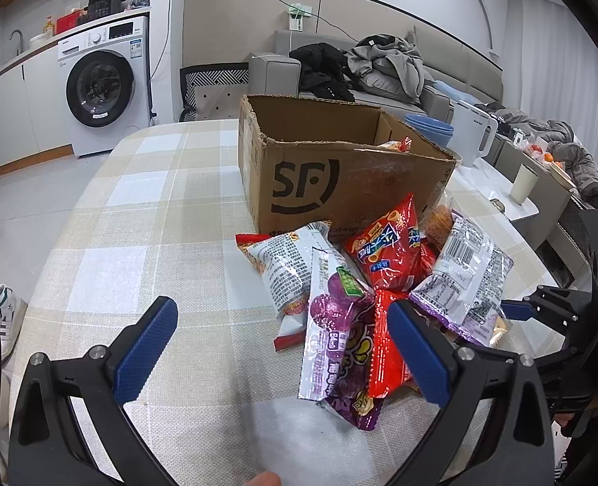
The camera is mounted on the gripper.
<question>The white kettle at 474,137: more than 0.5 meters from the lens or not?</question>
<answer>Yes.</answer>
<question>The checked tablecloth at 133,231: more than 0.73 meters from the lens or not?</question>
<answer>No.</answer>
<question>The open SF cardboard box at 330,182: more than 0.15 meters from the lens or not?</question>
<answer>Yes.</answer>
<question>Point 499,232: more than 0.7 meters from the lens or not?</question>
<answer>No.</answer>
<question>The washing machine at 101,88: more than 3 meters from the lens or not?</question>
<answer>No.</answer>
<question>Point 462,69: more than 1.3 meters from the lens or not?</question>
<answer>Yes.</answer>
